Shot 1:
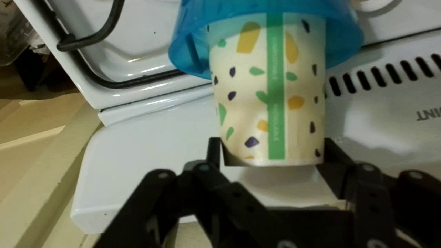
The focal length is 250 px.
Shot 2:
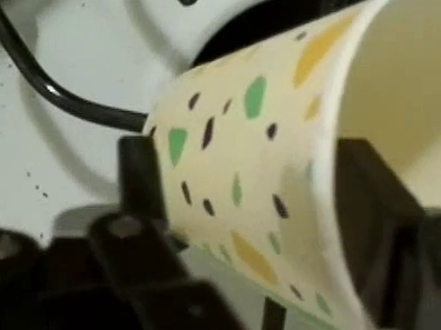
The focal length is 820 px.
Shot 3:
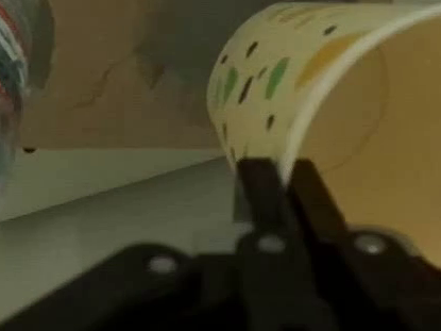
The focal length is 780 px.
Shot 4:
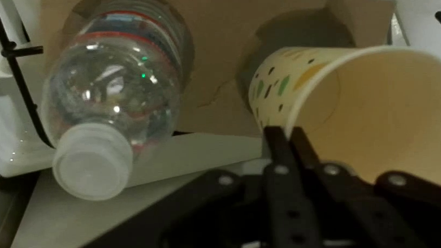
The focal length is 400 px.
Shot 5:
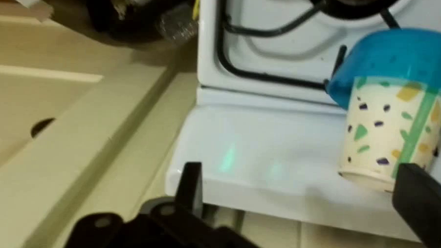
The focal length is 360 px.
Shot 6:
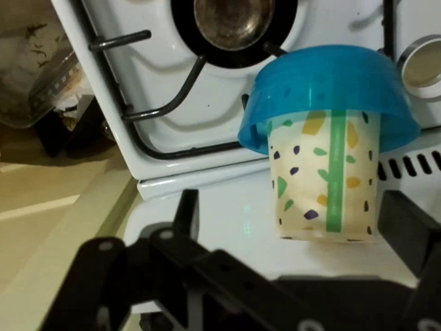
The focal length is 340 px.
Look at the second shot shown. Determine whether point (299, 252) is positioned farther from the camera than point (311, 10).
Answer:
nope
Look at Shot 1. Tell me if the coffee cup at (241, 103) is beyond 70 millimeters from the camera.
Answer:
yep
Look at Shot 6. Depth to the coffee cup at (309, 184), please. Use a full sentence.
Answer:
Relative to the camera, the coffee cup at (309, 184) sits at a depth of 202 millimeters.
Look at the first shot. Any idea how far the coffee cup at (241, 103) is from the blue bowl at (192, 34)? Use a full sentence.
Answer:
Measured in 3D, the distance from the coffee cup at (241, 103) to the blue bowl at (192, 34) is 54 millimeters.
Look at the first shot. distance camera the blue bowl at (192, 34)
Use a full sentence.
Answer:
The depth of the blue bowl at (192, 34) is 155 millimeters.
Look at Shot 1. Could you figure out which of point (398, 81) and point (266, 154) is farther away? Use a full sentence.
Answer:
Of point (398, 81) and point (266, 154), the one sitting further away is point (398, 81).
